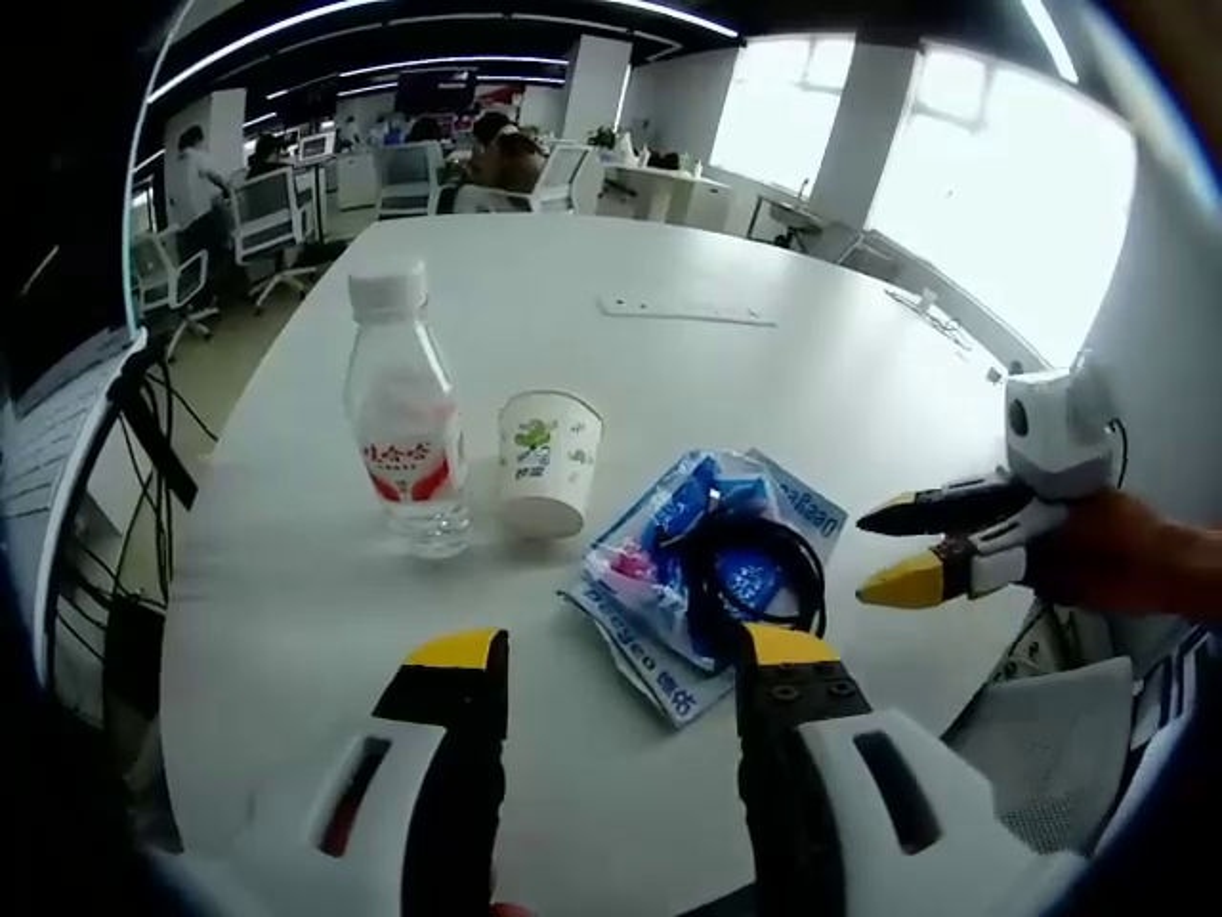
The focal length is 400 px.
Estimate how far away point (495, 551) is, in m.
0.24
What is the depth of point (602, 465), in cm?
31.0
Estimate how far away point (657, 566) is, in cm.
22.3
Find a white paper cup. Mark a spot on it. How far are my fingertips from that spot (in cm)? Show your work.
Where the fingertips would meet: at (615, 610), depth ~ 12.4 cm
White paper cup: at (548, 428), depth ~ 24.0 cm
Ahead = object depth - fingertip depth = 24.0 - 12.4 = 11.6 cm
Right of the fingertips ~ -4.2 cm
Down from the fingertips ~ -6.6 cm
Straight-line distance = sqrt(ahead**2 + right**2 + down**2) = sqrt(11.6**2 + (-4.2)**2 + (-6.6)**2) = 14.0 cm
